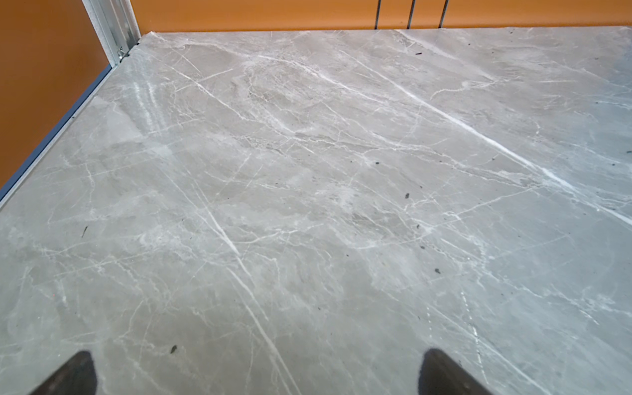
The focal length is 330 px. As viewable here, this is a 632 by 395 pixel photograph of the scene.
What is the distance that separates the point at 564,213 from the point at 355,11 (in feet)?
1.002

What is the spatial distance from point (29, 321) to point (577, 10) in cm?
57.0

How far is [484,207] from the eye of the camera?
0.765 ft

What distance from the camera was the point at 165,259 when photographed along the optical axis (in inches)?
7.90

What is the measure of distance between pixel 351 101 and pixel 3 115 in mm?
338

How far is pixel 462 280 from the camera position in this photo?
201mm

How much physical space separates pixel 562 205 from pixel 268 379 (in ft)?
0.665

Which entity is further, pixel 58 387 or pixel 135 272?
pixel 135 272

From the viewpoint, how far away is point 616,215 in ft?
0.759

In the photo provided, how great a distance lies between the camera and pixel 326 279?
0.197 meters

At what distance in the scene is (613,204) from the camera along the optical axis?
0.237 meters

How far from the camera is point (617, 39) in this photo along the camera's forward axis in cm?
36.5

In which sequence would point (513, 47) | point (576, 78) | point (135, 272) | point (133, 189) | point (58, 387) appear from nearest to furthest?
point (58, 387), point (135, 272), point (133, 189), point (576, 78), point (513, 47)

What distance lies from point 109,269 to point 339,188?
0.159 meters

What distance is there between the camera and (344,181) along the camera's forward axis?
244mm

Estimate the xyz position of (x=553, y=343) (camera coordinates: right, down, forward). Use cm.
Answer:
(10.9, 6.4, 18.2)

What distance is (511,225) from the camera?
0.738ft

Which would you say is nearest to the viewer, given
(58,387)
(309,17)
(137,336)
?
(58,387)

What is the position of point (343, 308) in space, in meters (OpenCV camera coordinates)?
(0.013, 0.055, 0.187)

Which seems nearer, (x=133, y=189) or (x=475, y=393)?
(x=475, y=393)

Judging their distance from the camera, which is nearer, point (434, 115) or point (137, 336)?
point (137, 336)

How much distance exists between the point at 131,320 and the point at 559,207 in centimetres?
26.4

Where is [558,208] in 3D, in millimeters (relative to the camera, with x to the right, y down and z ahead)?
(146, 5, 234)
